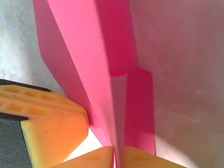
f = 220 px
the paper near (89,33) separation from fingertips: 2.2 inches.
